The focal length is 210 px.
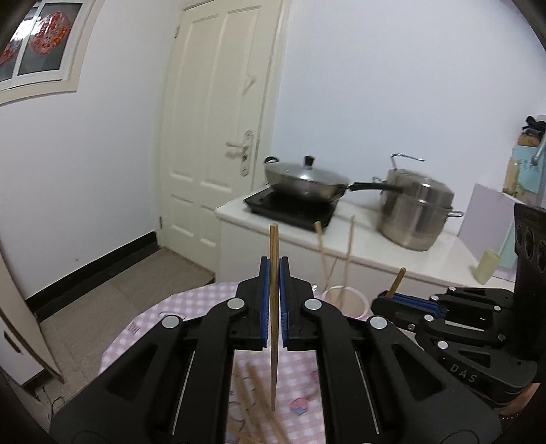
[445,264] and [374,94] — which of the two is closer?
[445,264]

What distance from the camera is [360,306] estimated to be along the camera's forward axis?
31.4 centimetres

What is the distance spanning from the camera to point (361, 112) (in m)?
0.83

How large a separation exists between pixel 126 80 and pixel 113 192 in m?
0.79

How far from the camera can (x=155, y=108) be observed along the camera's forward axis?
125.8cm

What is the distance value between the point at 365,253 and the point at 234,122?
932mm

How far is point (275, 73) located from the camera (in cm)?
90.4

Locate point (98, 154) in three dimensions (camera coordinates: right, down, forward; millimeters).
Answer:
(-1144, -365, 974)

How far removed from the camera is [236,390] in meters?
0.23

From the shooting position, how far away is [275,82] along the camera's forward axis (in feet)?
3.02

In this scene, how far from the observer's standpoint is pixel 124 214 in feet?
4.26

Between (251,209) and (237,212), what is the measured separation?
59mm

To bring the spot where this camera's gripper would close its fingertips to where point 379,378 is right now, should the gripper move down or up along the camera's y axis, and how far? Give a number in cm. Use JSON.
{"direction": "down", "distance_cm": 1.7}

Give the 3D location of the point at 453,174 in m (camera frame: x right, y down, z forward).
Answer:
(0.846, -0.175, 0.727)

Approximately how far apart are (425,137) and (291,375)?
1010 millimetres

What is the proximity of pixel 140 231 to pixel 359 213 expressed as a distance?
1.61m

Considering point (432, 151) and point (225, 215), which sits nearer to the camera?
point (225, 215)

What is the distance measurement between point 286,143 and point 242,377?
0.97m

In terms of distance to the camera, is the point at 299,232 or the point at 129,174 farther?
the point at 129,174

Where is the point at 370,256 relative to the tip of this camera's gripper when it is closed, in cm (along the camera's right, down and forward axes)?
(26.4, 9.0, 40.1)

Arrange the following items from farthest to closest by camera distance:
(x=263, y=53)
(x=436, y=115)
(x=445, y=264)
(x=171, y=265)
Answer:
(x=171, y=265)
(x=263, y=53)
(x=436, y=115)
(x=445, y=264)

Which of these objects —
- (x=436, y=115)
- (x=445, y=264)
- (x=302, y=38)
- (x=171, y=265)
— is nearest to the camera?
(x=445, y=264)

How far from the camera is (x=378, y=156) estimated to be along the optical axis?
0.86 metres

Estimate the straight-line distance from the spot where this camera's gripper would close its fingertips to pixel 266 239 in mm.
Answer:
487

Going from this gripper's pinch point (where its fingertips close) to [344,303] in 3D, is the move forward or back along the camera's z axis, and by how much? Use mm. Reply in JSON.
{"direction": "forward", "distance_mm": 207}

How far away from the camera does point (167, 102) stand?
47.76 inches

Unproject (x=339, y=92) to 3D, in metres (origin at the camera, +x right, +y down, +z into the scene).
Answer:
(0.297, -0.546, 0.836)
